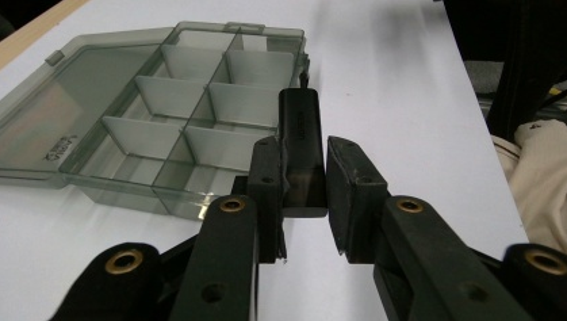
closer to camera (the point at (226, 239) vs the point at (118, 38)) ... the point at (226, 239)
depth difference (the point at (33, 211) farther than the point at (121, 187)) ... 33 mm
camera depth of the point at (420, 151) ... 239 mm
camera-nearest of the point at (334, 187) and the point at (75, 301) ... the point at (75, 301)
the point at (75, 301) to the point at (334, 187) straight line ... 66 mm
